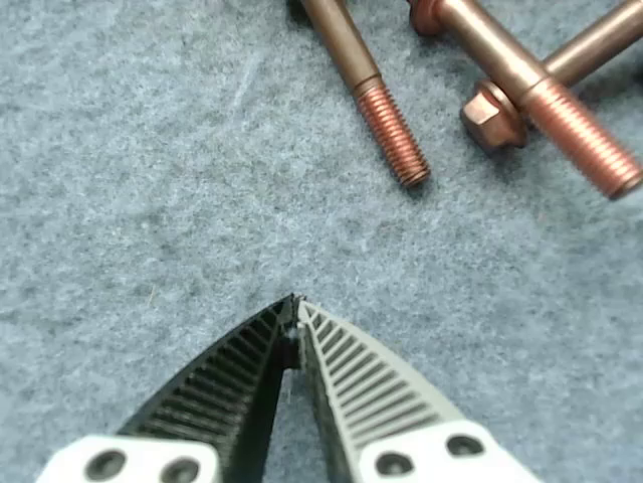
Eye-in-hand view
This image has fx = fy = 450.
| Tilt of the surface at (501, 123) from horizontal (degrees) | 7 |
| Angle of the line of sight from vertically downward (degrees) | 7 |
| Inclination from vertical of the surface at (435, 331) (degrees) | 90 |
